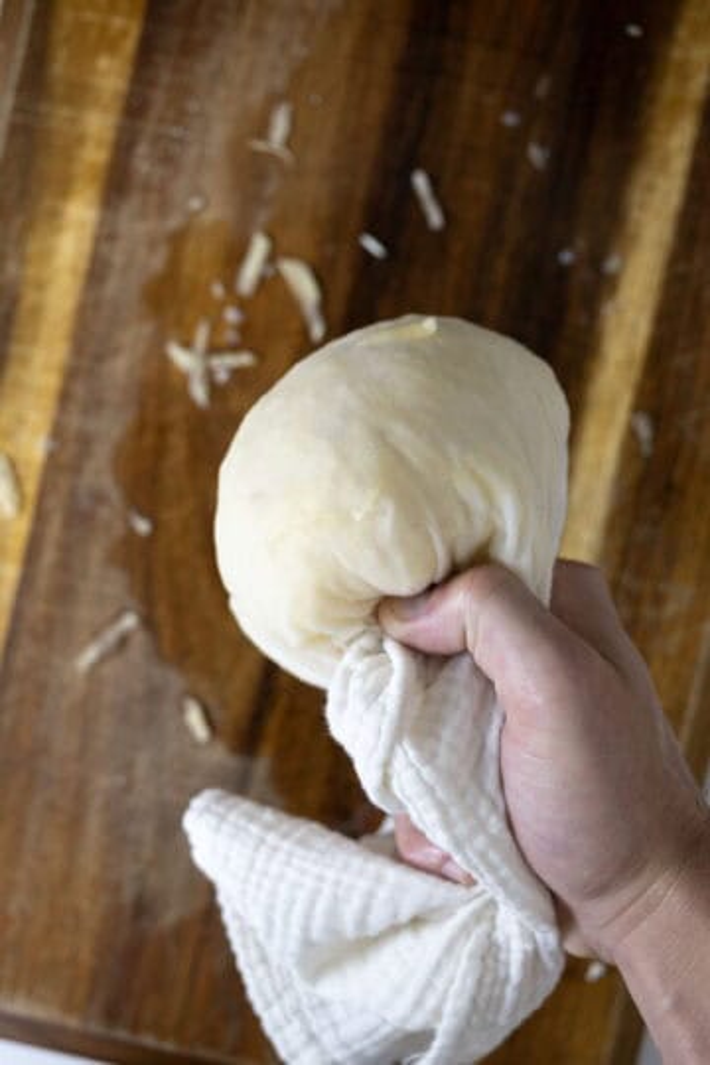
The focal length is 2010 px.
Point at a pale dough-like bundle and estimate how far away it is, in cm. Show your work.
Position in the image: (387, 482)
Edge pixels: (229, 596), (545, 367)
Size in pixels = sqrt((545 - 229)^2 + (596 - 367)^2) = 390 px
True size ≈ 11.9 cm
Depth = focal length * true size / size in pixels = 2010 * 11.9 / 390 = 61.3 cm
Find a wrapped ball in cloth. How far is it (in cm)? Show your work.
Position in the image: (405, 718)
Edge pixels: (375, 1062), (399, 322)
Size in pixels = sqrt((399 - 375)^2 + (1062 - 322)^2) = 740 px
True size ≈ 23.2 cm
Depth = focal length * true size / size in pixels = 2010 * 23.2 / 740 = 63.0 cm
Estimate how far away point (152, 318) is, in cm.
83.2
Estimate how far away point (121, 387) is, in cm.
83.3
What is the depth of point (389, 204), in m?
0.829
